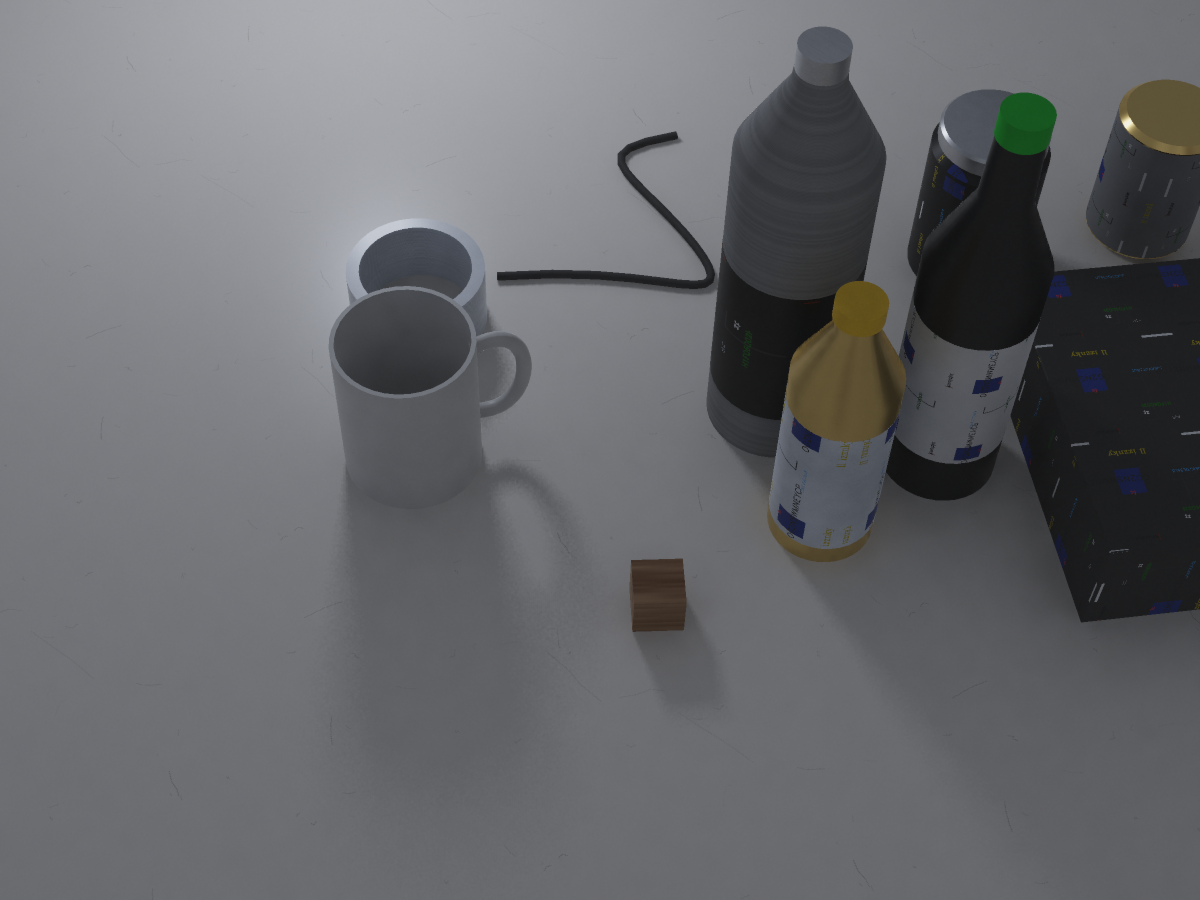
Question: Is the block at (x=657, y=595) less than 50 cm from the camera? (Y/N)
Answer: N

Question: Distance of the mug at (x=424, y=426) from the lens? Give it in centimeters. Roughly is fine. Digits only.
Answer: 113

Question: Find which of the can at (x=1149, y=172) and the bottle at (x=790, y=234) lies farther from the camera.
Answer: can

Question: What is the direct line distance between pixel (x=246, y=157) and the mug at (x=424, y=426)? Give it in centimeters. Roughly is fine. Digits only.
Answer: 36

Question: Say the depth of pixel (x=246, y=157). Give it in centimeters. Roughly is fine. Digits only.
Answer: 139

